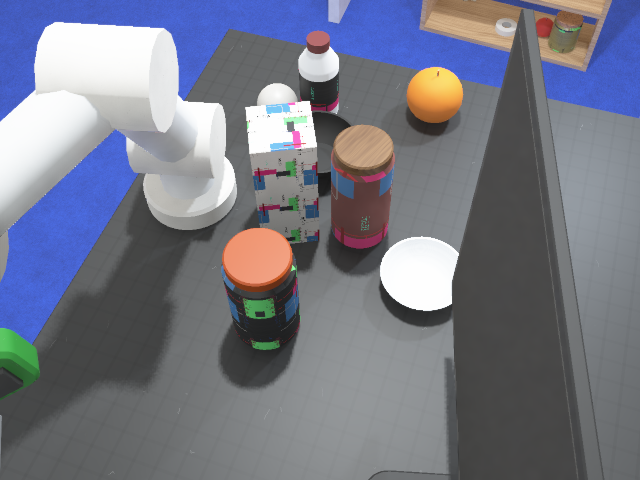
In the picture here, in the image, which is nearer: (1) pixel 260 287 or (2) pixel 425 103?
(1) pixel 260 287

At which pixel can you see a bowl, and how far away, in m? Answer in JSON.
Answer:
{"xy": [420, 273], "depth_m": 0.876}

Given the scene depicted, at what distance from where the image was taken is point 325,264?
0.891 metres

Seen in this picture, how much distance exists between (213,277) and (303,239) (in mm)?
120

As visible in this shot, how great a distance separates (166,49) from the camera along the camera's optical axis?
24.90 inches

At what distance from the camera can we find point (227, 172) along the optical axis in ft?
3.053

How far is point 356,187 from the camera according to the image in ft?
2.622

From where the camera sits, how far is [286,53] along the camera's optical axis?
1108 millimetres

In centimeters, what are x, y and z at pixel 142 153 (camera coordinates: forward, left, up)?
(83.1, 20.2, 9.8)

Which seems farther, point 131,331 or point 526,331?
point 131,331

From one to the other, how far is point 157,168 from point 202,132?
0.073m

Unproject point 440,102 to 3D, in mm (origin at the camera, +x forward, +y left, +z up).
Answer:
(969, -160, 183)

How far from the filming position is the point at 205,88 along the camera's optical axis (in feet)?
3.503

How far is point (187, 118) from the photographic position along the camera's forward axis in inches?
30.43

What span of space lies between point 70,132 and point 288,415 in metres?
0.372

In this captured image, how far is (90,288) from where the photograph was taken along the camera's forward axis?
876mm

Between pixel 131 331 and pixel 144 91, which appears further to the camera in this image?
pixel 131 331

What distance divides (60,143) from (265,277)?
22.8cm
